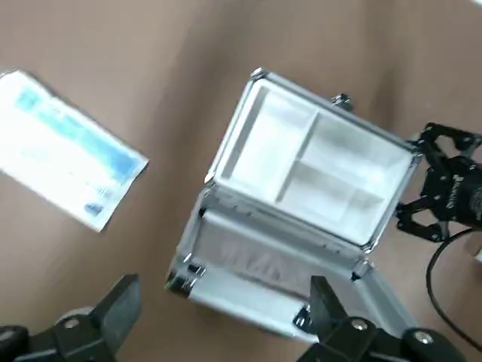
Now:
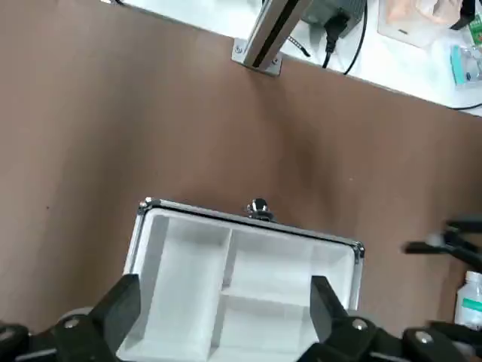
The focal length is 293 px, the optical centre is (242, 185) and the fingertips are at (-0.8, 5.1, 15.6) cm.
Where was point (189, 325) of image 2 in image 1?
[266, 176]
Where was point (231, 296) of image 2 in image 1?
[302, 163]
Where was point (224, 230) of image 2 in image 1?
[311, 110]
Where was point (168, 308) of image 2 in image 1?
[253, 159]
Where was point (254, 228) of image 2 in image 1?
[335, 114]
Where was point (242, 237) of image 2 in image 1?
[323, 119]
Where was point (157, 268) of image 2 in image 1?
[251, 127]
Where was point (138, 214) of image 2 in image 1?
[250, 79]
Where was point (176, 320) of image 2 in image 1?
[258, 170]
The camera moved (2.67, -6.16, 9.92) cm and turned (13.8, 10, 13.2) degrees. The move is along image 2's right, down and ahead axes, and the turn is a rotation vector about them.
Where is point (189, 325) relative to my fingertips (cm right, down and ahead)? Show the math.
Same point in image 1: (266, 176)
Lens distortion: small
Corrected for the turn = (266, 176) rotated by (-13.8, -10, -13.2) degrees = (220, 248)
Disparity in y = 248 - 325 = -77 px
Pixels from centre = 248 - 185 = 63 px
Depth = (focal length * move down - pixels from centre * move ahead) / disparity = (293 * (-6.16) - 63 * 9.92) / (-77) = (-1804.88 - 624.96) / (-77) = -2429.84 / (-77) = 31.6 cm
Right of the camera = (x - centre x) * depth / focal length = (189 - 242) * 31.6 / 293 = -5.7 cm
Down from the camera = (y - centre y) * depth / focal length = (325 - 185) * 31.6 / 293 = 15.1 cm
From the fingertips = (right, down, depth) - fingertips = (-5.7, 15.1, 31.6) - (-0.8, 5.1, 15.6) = (-4.9, 10.0, 16.0) cm
Between the fingers? no
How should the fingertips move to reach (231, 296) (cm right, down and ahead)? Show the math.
Same point in image 1: (302, 163)
Lens distortion: small
Corrected for the turn = (302, 163) rotated by (-13.8, -10, -13.2) degrees = (252, 226)
Disparity in y = 226 - 296 = -70 px
Pixels from centre = 226 - 185 = 41 px
Depth = (focal length * move down - pixels from centre * move ahead) / disparity = (293 * (-6.16) - 41 * 9.92) / (-70) = (-1804.88 - 406.72) / (-70) = -2211.6 / (-70) = 31.6 cm
Right of the camera = (x - centre x) * depth / focal length = (231 - 242) * 31.6 / 293 = -1.2 cm
Down from the camera = (y - centre y) * depth / focal length = (296 - 185) * 31.6 / 293 = 12.0 cm
From the fingertips = (right, down, depth) - fingertips = (-1.2, 12.0, 31.6) - (-0.8, 5.1, 15.6) = (-0.4, 6.9, 16.0) cm
Between the fingers? no
